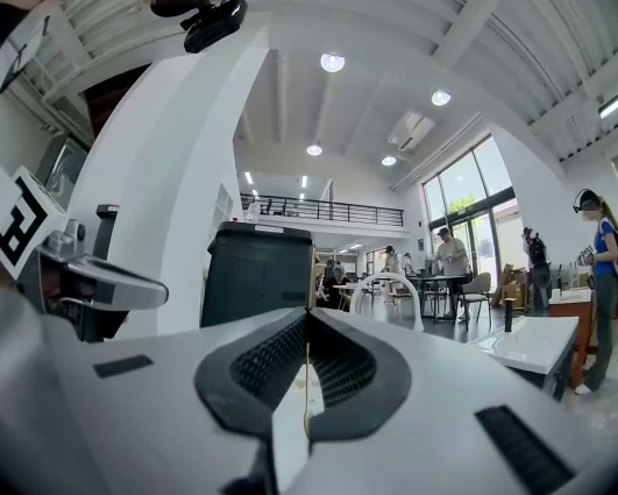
1. Given the point at (268, 184) and the point at (222, 247), return the one closer to the camera. Use a full sentence.
In the comparison between the point at (268, 184) and the point at (222, 247), the closer to the camera is the point at (222, 247).
2. Tell me the distance between the point at (382, 221) and the point at (434, 241). (Unit: m) Round it. Use a full sentence.
The point at (382, 221) and the point at (434, 241) sit about 1.9m from each other.
3. whether the point at (283, 260) is farther from the viewer than the point at (379, 158)
No.
4. How far is the point at (382, 221) from me, looking through this camera? (Unit: m) Round it. Use a full sentence.
The point at (382, 221) sits 6.0m from the camera.
